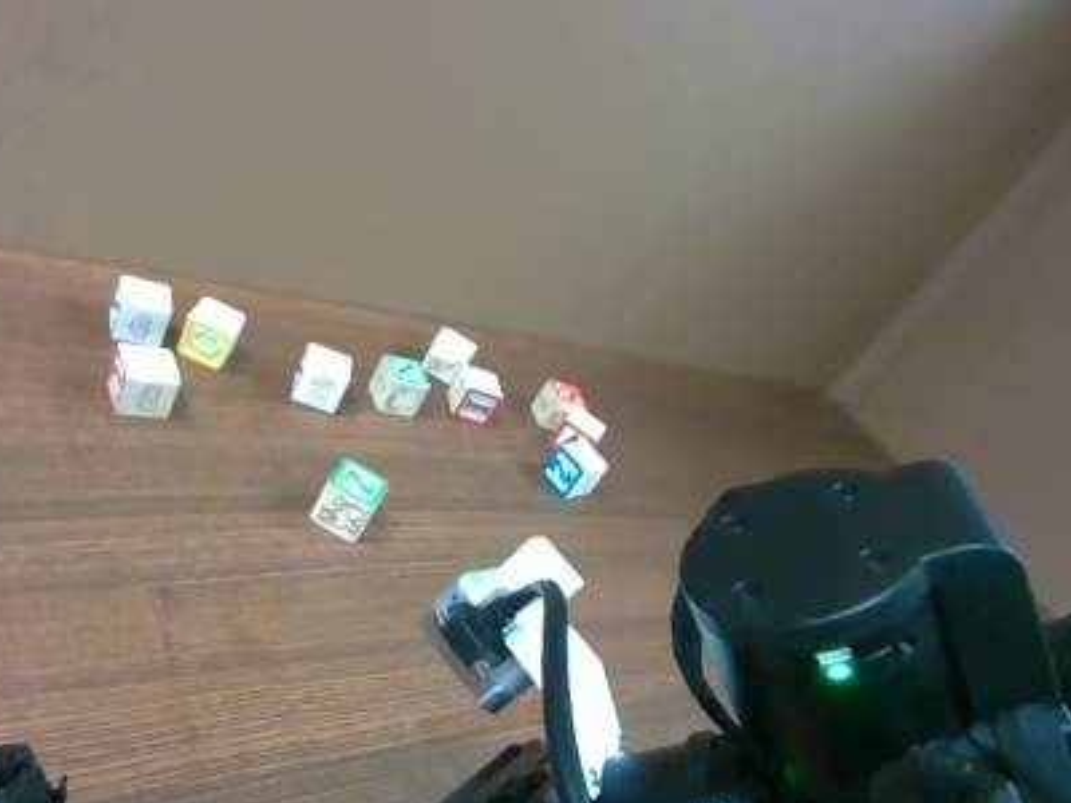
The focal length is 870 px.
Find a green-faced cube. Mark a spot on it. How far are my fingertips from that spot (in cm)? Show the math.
Where the fingertips would meet: pixel (467, 792), depth ≈ 9.5 cm
Green-faced cube: pixel (352, 501), depth ≈ 48.6 cm
Ahead = object depth − fingertip depth = 48.6 − 9.5 = 39.1 cm
Right of the fingertips ≈ -6.8 cm
Down from the fingertips ≈ -2.4 cm
Total distance = √(ahead² + right² + down²) = √(39.1² + (-6.8)² + (-2.4)²) = 39.8 cm
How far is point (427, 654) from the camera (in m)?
0.461
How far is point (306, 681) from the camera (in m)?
0.410
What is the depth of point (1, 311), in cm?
50.0
